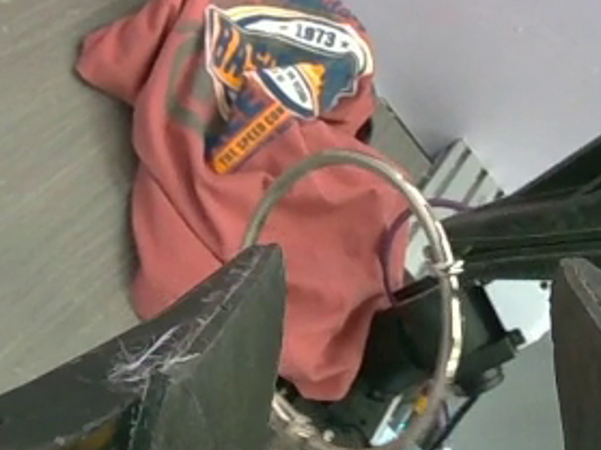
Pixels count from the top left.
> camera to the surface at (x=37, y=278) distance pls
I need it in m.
The depth is 0.539 m.
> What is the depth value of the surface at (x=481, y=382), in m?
0.569 m, roughly.
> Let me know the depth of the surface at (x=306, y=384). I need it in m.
Roughly 0.611 m from the viewpoint.
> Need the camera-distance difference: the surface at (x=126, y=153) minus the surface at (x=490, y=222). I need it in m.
Around 0.397 m, I think.
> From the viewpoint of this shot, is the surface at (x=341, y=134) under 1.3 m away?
Yes.
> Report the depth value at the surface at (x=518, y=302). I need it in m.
Looks like 0.553 m.
